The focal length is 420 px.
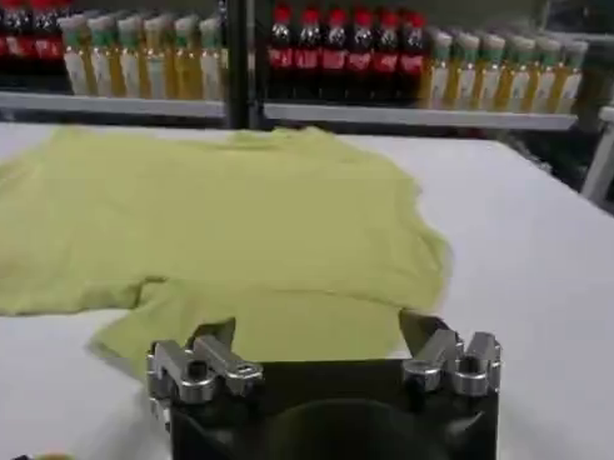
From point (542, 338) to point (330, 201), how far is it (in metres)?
0.250

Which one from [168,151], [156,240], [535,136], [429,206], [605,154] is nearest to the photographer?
[156,240]

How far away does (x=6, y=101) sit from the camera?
1.117m

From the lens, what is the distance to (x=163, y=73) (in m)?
1.118

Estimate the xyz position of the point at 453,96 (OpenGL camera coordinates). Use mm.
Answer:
(404, 366, -1143)

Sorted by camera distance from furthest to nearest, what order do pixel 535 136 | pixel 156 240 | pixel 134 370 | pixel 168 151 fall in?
pixel 535 136
pixel 168 151
pixel 156 240
pixel 134 370

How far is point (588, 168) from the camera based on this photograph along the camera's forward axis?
1.117m

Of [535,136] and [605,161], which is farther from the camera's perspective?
[535,136]

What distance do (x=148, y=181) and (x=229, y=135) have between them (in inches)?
8.16

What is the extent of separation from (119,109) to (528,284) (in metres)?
1.114

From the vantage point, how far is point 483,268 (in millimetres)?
362

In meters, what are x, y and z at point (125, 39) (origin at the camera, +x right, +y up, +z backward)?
(-0.474, 0.498, -1.089)

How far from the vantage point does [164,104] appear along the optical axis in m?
1.121

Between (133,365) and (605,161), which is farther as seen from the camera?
(605,161)

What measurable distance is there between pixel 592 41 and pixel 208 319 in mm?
1298

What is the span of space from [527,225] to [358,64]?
0.805 m

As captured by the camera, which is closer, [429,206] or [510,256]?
[510,256]

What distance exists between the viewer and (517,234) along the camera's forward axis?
421 mm

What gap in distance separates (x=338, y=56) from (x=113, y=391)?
105.1 cm

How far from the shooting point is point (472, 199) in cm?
49.3

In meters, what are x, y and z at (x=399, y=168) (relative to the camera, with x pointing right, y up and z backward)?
(0.125, 0.083, -0.559)

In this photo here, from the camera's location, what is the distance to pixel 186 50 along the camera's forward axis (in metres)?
1.106

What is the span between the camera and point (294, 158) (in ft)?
1.914
